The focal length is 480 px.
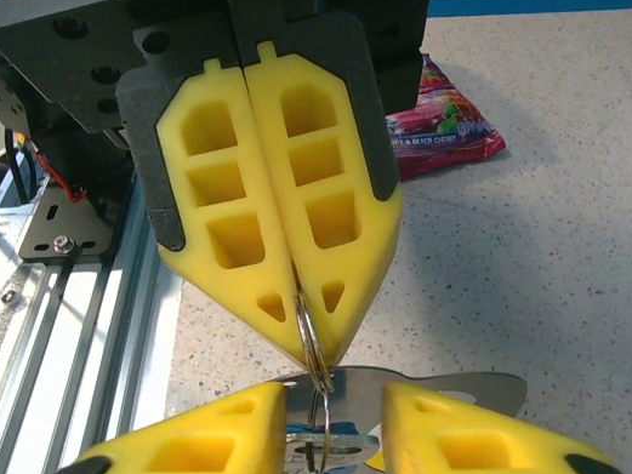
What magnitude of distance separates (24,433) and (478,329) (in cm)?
28.7

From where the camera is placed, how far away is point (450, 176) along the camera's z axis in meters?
0.402

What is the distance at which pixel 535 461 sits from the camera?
0.062 metres

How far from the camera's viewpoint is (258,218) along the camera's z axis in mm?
95

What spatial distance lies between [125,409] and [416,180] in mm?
276

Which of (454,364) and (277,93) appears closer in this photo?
(277,93)

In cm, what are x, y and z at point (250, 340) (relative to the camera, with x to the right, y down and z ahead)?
(-4.3, 6.8, 31.4)

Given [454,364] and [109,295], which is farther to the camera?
[109,295]

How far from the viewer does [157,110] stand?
9.7 cm

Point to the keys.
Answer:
(328, 450)

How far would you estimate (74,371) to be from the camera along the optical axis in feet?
1.003

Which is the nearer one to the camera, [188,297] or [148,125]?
[148,125]

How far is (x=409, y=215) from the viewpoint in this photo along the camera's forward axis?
37.8cm

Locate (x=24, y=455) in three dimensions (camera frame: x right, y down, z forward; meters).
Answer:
(-0.167, 0.125, 0.276)

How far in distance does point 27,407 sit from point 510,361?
301 mm

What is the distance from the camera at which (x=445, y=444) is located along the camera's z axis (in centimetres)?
7.0

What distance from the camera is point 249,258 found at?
106mm
